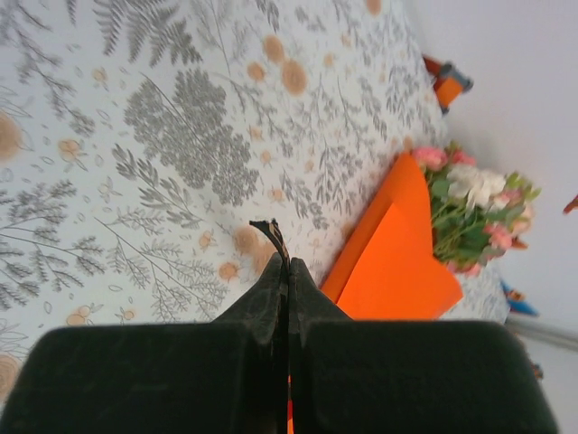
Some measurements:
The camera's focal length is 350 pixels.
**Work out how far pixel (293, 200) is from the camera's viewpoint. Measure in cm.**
43.9 centimeters

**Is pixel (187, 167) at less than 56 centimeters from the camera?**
yes

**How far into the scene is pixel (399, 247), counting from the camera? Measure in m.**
0.502 meters

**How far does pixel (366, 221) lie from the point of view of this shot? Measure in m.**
0.492 meters

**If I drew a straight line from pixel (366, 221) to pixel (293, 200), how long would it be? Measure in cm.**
11.8 centimeters

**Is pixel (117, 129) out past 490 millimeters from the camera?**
no

